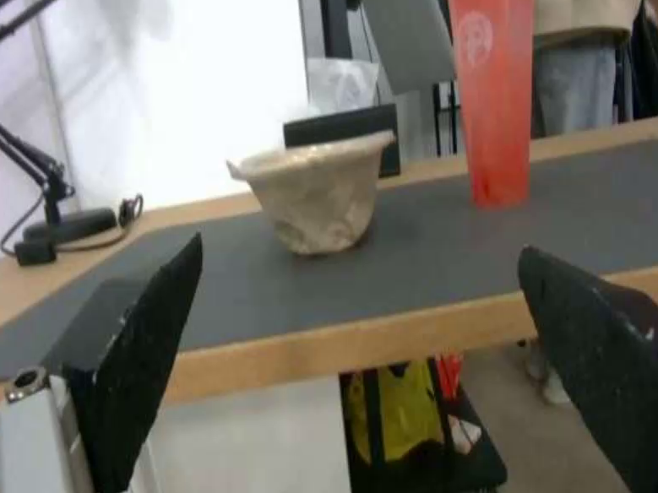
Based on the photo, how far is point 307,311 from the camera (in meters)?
0.275

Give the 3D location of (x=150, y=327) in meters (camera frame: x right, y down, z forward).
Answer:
(-0.042, 0.014, 0.095)

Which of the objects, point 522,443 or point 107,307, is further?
point 522,443

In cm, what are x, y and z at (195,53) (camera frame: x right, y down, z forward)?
(-27.6, -29.9, 85.0)

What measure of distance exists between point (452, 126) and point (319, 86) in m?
2.309

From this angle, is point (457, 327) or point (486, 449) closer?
point (457, 327)

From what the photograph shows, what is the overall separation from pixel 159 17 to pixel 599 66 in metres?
1.158

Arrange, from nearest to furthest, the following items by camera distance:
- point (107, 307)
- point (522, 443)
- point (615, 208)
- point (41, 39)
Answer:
point (107, 307)
point (615, 208)
point (41, 39)
point (522, 443)

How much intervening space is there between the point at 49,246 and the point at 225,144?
40.7 centimetres

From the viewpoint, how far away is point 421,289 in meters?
0.275

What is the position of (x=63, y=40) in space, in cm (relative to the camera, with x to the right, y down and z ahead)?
(-54.7, -31.9, 84.2)

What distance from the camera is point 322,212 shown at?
13.23 inches

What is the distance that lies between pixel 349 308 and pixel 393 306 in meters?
0.029

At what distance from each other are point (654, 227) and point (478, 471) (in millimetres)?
985

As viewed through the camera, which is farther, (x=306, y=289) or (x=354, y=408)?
(x=354, y=408)

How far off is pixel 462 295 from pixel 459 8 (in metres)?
0.238

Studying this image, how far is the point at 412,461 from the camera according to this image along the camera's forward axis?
1.211 meters

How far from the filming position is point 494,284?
26.4cm

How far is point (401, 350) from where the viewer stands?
0.828 feet

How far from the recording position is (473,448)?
1.212 m

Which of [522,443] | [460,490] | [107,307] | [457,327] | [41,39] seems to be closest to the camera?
[107,307]

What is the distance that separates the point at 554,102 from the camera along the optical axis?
4.053 feet

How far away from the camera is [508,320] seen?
0.250m
